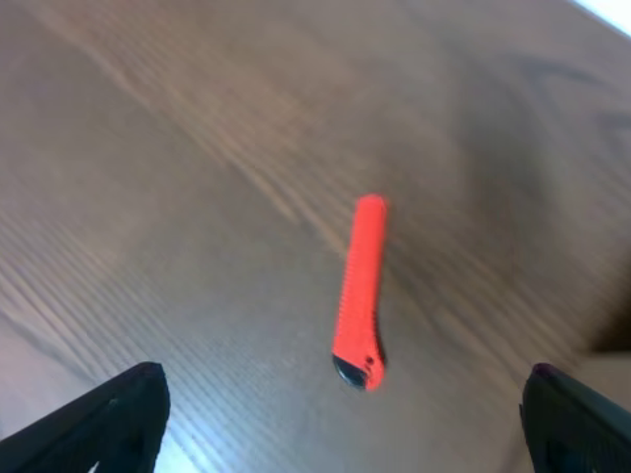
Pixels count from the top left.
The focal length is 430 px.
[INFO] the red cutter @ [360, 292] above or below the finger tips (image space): Above.
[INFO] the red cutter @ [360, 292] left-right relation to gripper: Right.
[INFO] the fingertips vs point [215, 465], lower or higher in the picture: Higher.
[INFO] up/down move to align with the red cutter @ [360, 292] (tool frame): 10.2cm down.
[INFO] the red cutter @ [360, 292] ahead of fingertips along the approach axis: 19.4cm.
